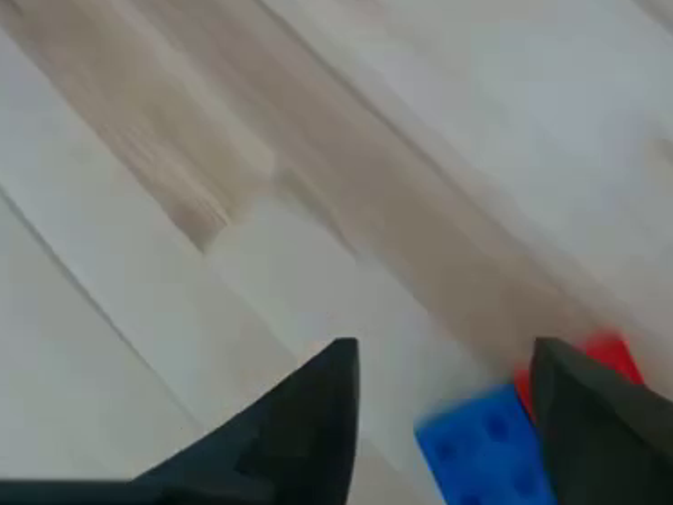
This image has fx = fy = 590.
- blue block (x, y): column 484, row 477
- closer to viewer the surface at column 184, row 294 vs the surface at column 540, row 161: surface at column 540, row 161
- the surface at column 529, row 269 vs the surface at column 295, row 430 nearer camera: surface at column 295, row 430
